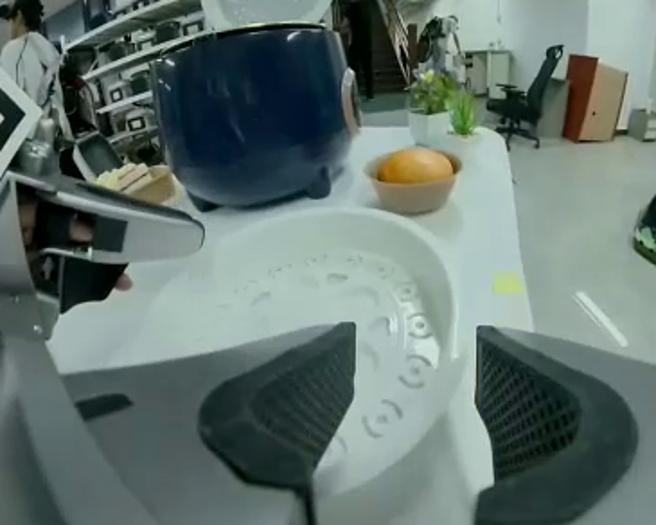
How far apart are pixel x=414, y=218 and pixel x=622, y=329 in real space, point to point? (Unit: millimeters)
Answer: Best guess: 1115 mm.
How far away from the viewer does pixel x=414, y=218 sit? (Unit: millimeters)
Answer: The depth is 279 mm.
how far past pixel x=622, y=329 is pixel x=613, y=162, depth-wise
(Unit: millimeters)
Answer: 783 mm, approximately.
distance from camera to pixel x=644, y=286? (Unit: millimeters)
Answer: 702 mm.
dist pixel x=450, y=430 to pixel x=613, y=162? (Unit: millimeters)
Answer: Best guess: 2944 mm.
